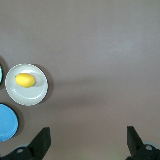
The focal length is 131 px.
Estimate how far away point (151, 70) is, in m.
0.598
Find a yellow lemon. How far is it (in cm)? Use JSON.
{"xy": [24, 80], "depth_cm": 54.7}
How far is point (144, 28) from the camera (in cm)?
57.2
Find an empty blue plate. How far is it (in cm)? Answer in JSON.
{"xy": [1, 121], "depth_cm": 64.0}
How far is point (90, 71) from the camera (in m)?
0.604
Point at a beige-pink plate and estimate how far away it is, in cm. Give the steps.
Pixel: (29, 95)
Edge pixels: (5, 84), (47, 84)
Apparent size = 47 - 5 = 42 px
True size ≈ 19.7 cm
Depth = focal length * true size / apparent size = 131 * 19.7 / 42 = 61.4 cm
